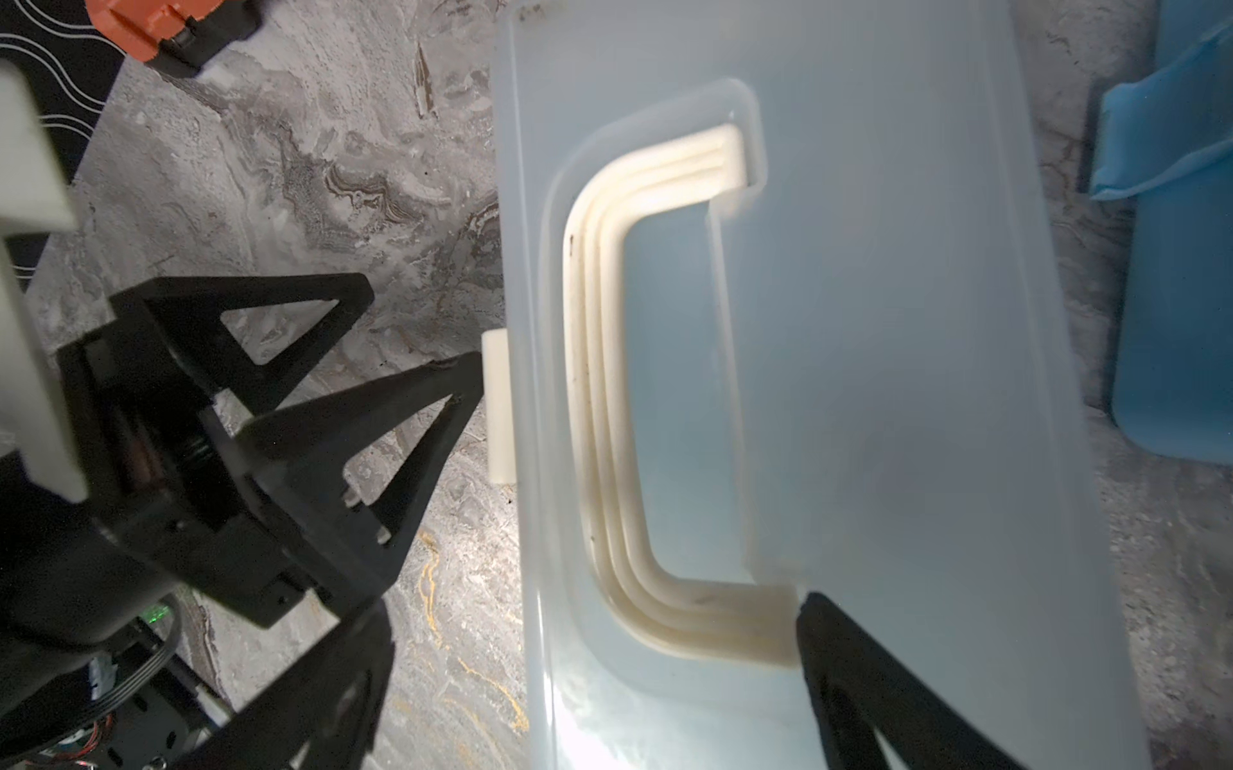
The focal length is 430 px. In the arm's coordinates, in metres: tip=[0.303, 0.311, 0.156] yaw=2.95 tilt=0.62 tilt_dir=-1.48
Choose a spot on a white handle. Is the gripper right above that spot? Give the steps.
White handle: at (678, 178)
Where the gripper would land: (655, 514)
Error right in the picture ≈ 0.018 m
Error up in the picture ≈ 0.101 m
Picture right, in the arm's axes = (cos(yaw), sin(yaw)) = (cos(2.95), sin(2.95)) = (-0.982, 0.190)
Picture up, in the arm's axes = (-sin(yaw), cos(yaw)) = (-0.190, -0.982)
Move = error right · picture right + error up · picture up = 0.018 · (-0.982, 0.190) + 0.101 · (-0.190, -0.982) = (-0.037, -0.096) m
New position = tip + move = (0.303, 0.311) + (-0.037, -0.096) = (0.266, 0.215) m
Length of the move = √((-0.037)² + (-0.096)²) = 0.103 m
Lined up (within 0.02 m)? 0.103 ≥ 0.02, so no
